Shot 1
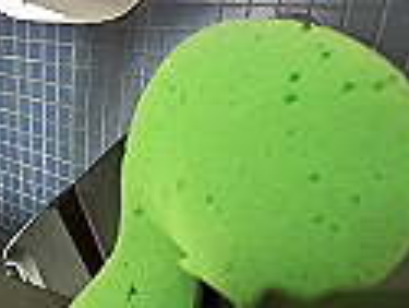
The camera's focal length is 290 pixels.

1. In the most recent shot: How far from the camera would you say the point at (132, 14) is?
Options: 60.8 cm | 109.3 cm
60.8 cm
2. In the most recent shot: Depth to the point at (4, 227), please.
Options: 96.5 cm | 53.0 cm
96.5 cm
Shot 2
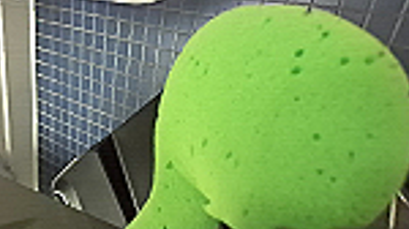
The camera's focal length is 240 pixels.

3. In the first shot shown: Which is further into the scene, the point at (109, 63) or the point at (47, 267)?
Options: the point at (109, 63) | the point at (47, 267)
the point at (109, 63)
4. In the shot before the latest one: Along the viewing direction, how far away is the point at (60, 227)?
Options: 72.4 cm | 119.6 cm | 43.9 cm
43.9 cm
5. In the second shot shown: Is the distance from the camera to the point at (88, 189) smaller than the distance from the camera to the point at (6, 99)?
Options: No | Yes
Yes
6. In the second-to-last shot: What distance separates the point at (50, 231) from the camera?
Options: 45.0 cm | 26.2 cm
45.0 cm
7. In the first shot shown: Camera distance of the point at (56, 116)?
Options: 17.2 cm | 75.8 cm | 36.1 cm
75.8 cm
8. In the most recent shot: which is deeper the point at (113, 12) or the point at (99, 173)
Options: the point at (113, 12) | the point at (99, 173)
the point at (113, 12)
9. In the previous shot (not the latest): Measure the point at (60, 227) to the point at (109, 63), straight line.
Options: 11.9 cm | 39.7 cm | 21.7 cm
39.7 cm
